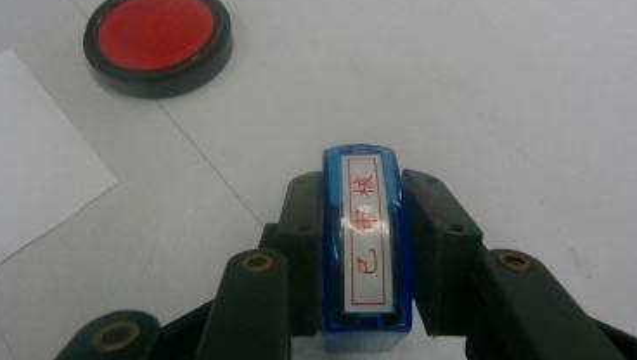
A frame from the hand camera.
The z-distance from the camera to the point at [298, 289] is 76 millimetres.
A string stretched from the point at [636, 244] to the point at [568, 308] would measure 130 millimetres.
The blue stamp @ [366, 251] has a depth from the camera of 82 millimetres.
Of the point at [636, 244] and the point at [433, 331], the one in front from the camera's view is the point at [433, 331].
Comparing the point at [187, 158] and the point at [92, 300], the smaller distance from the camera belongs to the point at [92, 300].
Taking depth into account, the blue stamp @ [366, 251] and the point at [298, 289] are 17 millimetres apart.
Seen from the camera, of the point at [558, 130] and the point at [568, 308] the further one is the point at [558, 130].
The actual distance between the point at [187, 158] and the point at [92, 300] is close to 65 millimetres.
